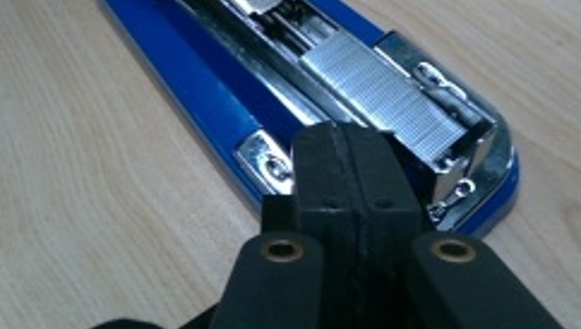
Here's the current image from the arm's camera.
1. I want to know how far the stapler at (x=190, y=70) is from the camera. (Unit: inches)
5.5
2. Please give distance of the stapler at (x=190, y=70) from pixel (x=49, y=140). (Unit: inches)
1.8
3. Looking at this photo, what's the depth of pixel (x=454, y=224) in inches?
4.5
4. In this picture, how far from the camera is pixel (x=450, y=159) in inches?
4.2
